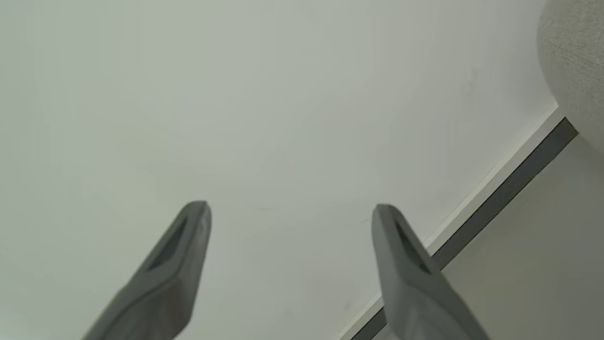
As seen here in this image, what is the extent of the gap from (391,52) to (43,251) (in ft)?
2.334

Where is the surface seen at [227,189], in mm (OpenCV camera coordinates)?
(-128, 33, 705)

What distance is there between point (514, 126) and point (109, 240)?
72.5 cm

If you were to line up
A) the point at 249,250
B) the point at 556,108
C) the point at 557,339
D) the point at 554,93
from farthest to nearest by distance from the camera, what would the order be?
the point at 249,250, the point at 556,108, the point at 557,339, the point at 554,93

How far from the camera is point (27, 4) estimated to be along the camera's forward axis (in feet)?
1.830

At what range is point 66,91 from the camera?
617mm

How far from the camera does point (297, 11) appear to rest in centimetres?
57.3

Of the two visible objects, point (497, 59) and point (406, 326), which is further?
point (497, 59)

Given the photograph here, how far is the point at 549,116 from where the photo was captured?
0.645m

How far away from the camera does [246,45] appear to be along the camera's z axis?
593 millimetres

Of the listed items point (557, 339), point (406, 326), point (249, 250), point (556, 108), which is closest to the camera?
point (406, 326)

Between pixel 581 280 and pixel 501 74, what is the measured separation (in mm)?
312

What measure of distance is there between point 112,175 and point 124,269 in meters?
0.206

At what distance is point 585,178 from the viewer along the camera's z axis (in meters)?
0.625

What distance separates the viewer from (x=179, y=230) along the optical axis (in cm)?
9.5

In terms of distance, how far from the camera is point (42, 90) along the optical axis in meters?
0.615

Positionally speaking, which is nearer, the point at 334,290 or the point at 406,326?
the point at 406,326

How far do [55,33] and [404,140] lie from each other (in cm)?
53.8

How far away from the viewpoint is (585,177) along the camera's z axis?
62.5 centimetres

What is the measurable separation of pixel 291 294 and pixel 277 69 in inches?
17.83

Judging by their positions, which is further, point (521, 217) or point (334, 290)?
point (334, 290)

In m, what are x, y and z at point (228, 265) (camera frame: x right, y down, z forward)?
(-0.143, 0.183, 0.784)

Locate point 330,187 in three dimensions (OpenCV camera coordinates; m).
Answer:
(0.047, 0.030, 0.708)
